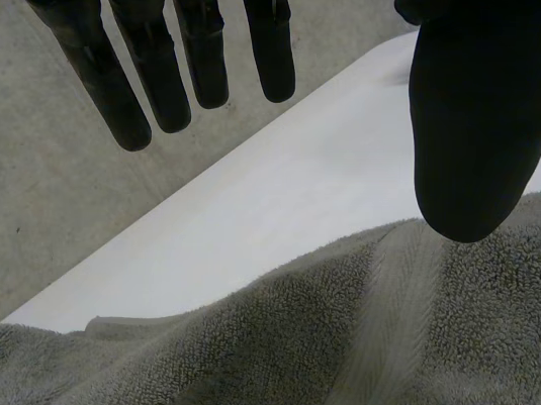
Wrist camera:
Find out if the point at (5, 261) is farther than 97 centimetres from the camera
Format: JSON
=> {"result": false}
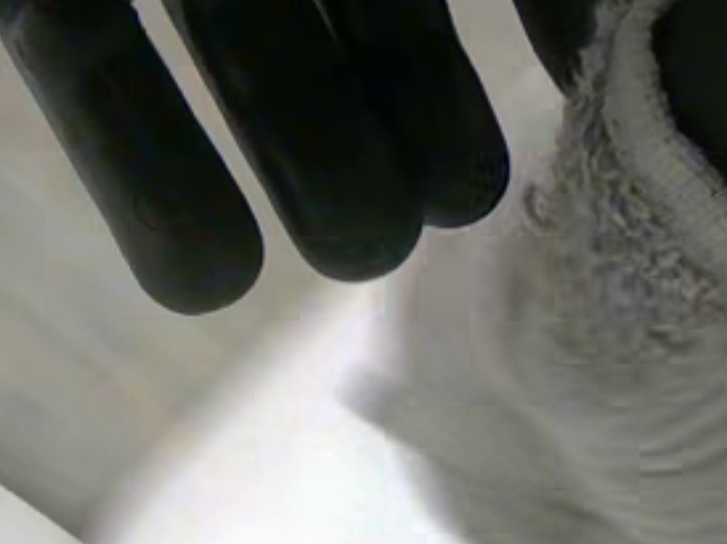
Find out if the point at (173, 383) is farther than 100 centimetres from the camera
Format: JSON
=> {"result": false}
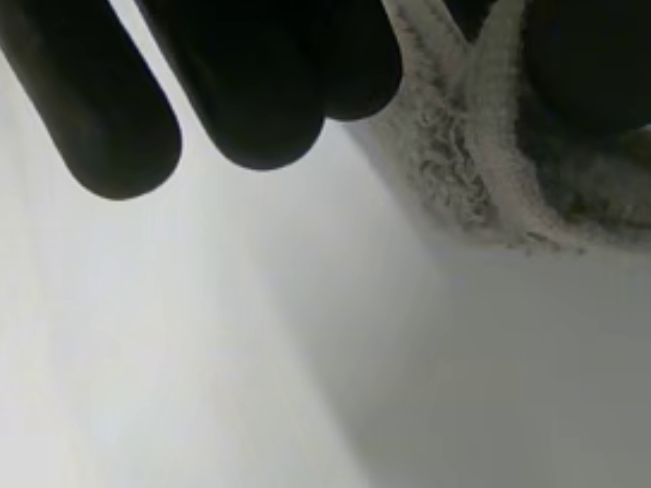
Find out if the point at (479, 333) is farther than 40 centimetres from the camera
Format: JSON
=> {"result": false}
